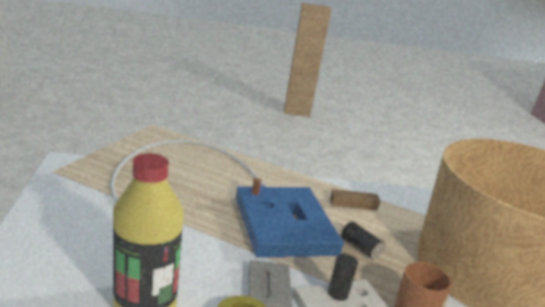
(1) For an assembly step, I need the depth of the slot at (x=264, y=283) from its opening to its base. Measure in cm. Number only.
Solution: 0.5
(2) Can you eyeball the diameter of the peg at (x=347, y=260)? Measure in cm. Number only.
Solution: 2.3
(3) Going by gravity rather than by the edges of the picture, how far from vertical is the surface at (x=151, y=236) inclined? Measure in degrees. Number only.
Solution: 0
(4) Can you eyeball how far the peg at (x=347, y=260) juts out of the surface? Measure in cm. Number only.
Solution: 4.4
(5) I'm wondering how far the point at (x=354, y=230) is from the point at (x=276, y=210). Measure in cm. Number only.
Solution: 10.0
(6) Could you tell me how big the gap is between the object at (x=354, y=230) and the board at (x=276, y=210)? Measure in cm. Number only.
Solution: 0.9
